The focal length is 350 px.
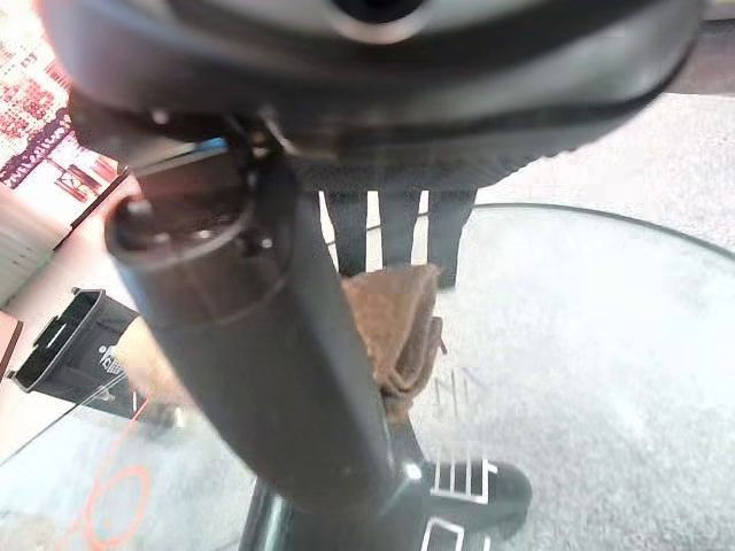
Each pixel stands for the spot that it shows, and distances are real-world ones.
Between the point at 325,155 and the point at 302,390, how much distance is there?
0.159ft

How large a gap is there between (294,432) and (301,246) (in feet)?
0.15

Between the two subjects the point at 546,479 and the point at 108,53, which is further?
the point at 546,479

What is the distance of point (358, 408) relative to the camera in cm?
8.7

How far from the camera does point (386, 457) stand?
0.346 feet

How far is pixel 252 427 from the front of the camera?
0.255ft

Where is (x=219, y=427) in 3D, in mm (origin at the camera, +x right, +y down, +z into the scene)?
(-34, 33, 79)

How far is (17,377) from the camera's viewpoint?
72.0 centimetres

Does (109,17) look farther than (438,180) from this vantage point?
No

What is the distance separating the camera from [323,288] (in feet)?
0.23

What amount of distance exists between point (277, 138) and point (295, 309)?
0.098 feet

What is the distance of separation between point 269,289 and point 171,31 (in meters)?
0.04

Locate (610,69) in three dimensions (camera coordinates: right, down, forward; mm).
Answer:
(33, -30, 47)

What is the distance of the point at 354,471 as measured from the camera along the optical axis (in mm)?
96

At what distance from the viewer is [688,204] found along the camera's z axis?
19.95 inches

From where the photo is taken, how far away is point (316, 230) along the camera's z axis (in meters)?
0.07

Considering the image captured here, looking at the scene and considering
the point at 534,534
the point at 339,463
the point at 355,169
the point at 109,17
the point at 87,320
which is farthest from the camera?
the point at 87,320

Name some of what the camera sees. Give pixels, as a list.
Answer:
- cloth (396, 327)
